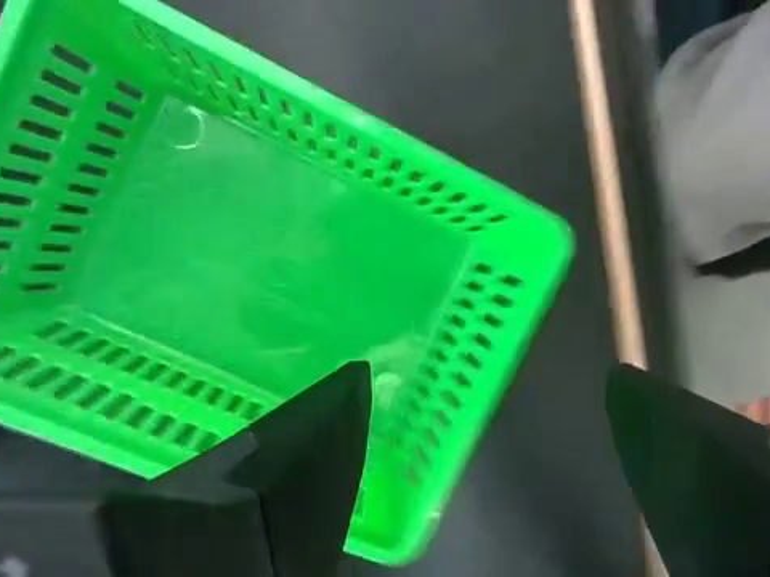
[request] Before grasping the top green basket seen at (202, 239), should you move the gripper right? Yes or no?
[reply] No
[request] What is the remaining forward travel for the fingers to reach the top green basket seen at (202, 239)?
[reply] The top green basket seen at (202, 239) is 3.4 inches ahead.
